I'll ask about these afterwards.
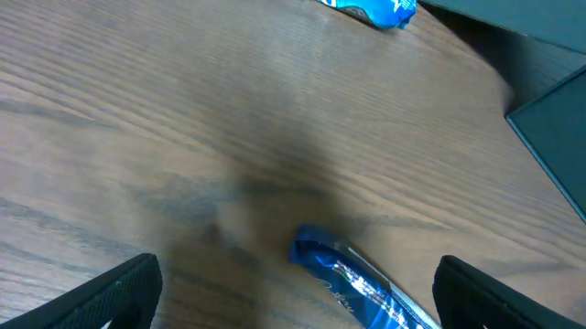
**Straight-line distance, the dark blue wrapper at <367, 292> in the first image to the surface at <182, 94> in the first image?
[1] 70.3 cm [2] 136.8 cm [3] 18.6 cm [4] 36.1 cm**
3

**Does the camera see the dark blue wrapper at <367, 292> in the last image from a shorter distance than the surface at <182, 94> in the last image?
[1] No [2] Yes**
2

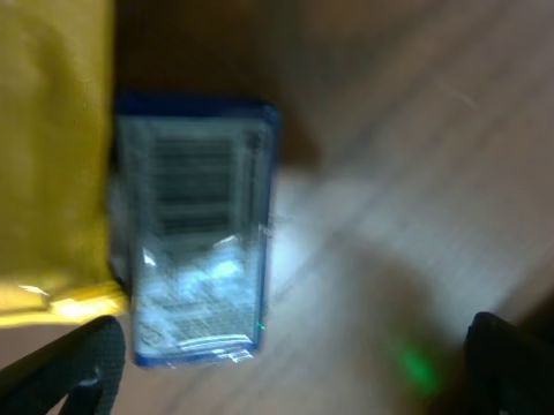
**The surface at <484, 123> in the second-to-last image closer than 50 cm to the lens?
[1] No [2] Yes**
2

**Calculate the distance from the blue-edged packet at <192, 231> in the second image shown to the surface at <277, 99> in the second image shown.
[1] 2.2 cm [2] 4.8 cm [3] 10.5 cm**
2

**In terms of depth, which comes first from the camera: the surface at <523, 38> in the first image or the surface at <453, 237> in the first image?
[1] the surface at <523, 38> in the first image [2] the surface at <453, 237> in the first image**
2

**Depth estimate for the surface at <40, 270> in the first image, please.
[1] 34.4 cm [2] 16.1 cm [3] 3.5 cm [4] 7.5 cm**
2

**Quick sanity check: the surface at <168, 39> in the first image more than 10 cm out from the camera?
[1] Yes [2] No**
1

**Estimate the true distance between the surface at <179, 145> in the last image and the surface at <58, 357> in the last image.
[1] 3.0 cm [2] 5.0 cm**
2

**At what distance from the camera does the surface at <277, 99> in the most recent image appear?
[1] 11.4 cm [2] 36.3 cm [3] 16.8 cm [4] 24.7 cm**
1

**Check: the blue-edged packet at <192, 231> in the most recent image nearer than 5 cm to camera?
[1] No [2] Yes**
1

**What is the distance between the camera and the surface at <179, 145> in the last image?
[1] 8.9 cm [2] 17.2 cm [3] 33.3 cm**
1

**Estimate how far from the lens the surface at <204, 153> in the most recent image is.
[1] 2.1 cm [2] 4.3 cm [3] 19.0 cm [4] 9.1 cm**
4

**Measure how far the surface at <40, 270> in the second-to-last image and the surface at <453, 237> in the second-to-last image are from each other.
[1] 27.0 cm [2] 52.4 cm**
1

